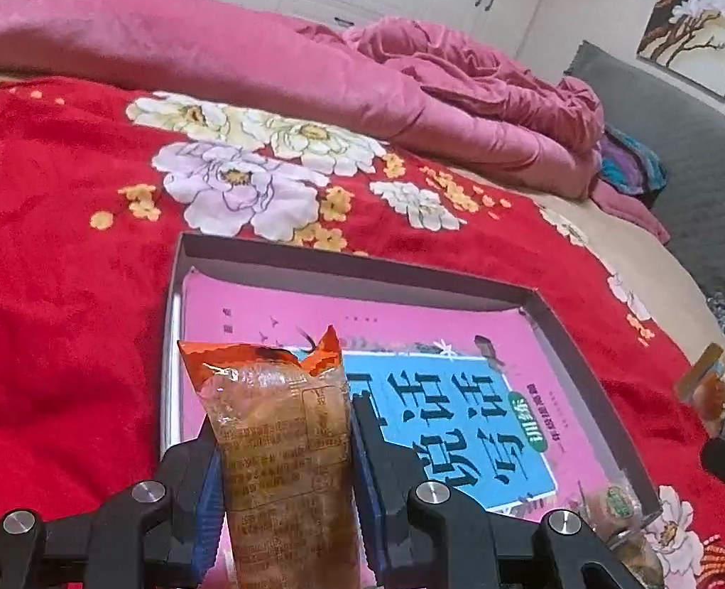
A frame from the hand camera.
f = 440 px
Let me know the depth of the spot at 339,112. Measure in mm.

590 millimetres

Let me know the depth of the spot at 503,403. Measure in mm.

290 millimetres

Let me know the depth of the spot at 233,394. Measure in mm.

96 millimetres

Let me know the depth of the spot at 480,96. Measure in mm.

738 millimetres

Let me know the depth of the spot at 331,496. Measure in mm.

103 millimetres

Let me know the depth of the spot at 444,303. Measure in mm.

344 millimetres

